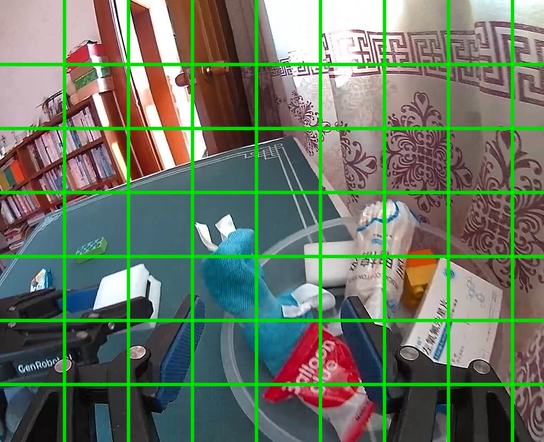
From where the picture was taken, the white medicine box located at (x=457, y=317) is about 135 millimeters away.
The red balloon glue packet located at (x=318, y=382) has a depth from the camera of 143 millimeters.
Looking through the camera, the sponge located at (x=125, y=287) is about 177 millimeters away.
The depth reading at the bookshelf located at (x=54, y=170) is 1342 millimeters.
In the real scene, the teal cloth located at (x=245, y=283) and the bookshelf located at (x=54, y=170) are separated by 1911 millimeters, point to point.
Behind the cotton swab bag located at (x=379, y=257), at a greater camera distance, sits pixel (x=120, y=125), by 1209 millimeters.
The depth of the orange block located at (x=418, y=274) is 189 millimeters.
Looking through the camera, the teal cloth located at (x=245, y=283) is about 165 millimeters away.
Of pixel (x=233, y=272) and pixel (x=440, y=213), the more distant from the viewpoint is pixel (x=440, y=213).
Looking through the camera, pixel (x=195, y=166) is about 585 millimeters away.
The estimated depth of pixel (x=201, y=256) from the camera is 317 millimeters.
